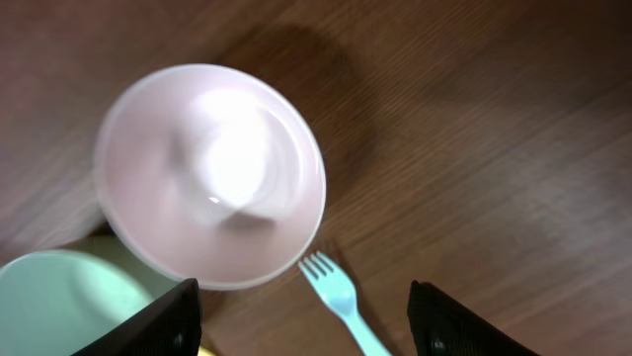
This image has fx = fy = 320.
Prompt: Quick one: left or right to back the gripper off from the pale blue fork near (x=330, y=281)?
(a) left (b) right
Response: a

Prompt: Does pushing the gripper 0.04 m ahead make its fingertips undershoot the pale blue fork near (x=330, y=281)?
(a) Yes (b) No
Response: a

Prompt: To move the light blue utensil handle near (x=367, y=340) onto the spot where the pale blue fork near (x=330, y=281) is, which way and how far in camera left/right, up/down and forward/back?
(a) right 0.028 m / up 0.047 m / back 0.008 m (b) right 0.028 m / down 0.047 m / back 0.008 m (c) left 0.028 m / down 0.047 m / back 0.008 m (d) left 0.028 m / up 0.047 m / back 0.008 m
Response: d

